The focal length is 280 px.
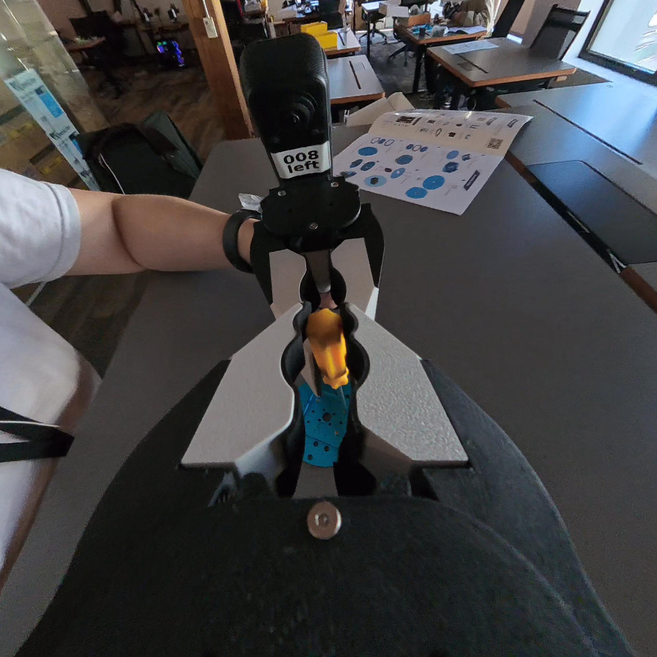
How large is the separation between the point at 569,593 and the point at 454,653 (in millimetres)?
23

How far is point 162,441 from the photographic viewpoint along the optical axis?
68mm

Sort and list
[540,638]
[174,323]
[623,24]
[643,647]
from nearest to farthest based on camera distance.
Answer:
[540,638], [643,647], [174,323], [623,24]

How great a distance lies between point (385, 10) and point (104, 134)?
15.208 ft

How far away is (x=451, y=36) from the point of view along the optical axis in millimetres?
2786

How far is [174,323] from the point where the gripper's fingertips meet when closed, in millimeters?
253

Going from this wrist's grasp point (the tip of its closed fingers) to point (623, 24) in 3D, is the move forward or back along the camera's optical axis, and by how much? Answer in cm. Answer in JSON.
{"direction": "forward", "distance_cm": 293.4}

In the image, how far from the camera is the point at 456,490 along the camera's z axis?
58mm

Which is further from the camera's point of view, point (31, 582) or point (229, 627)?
point (31, 582)

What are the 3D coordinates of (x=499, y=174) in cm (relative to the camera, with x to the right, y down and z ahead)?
(29.0, -26.1, 46.8)

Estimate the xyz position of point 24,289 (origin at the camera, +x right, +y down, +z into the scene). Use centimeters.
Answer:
(-216.5, -27.9, 196.2)

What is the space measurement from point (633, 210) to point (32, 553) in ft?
2.444

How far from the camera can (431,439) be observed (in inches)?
2.70

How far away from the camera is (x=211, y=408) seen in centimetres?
7.7

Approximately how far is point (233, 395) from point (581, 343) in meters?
0.337

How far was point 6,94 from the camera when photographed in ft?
7.022

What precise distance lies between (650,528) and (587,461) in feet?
0.150

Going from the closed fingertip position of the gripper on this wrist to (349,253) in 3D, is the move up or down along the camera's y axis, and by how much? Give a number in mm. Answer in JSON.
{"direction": "up", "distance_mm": 37}

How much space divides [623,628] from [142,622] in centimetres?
26.9

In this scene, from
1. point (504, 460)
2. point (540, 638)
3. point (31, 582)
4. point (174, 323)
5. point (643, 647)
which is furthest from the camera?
point (174, 323)

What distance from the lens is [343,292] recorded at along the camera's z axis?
0.182 meters

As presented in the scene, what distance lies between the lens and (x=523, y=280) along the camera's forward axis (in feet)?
1.068

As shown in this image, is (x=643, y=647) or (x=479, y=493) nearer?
(x=479, y=493)

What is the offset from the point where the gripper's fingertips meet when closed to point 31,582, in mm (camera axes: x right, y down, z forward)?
(-207, 192, 41)

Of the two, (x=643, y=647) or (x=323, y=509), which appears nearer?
(x=323, y=509)

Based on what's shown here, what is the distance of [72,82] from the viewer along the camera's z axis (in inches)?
107.56

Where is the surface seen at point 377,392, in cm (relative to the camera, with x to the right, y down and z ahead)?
(1.5, 1.9, 8.2)
